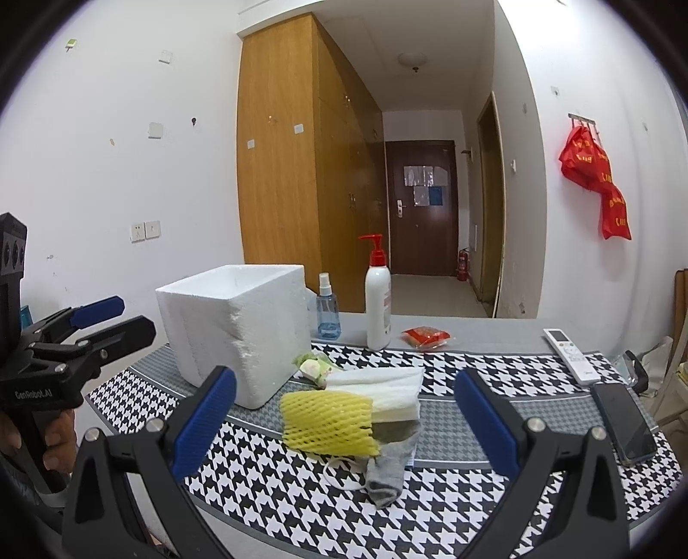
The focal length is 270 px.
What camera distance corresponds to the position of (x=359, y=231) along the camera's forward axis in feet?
7.733

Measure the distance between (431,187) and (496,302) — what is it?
221.2cm

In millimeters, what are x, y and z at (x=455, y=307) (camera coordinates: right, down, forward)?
(1178, 155, 2621)

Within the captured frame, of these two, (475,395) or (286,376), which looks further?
(286,376)

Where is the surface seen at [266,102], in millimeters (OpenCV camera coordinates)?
(-516, -1257, 1354)

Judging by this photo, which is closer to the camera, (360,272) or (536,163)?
(536,163)

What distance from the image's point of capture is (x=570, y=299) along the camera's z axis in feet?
3.434

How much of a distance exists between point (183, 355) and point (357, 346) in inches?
12.02

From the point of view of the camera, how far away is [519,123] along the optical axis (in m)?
1.124

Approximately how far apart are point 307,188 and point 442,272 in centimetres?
290.3

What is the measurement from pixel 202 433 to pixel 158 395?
1.237ft

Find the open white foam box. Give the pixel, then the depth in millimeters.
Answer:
(237,331), 283 millimeters

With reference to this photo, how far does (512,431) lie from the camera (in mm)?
60

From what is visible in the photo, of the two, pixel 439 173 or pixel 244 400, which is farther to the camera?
pixel 439 173

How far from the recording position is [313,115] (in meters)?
1.316

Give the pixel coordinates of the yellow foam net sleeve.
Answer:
(329,424)

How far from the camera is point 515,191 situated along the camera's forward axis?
4.721 feet

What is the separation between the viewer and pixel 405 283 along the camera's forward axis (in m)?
3.542

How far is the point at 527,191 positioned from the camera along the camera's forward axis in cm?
122.3
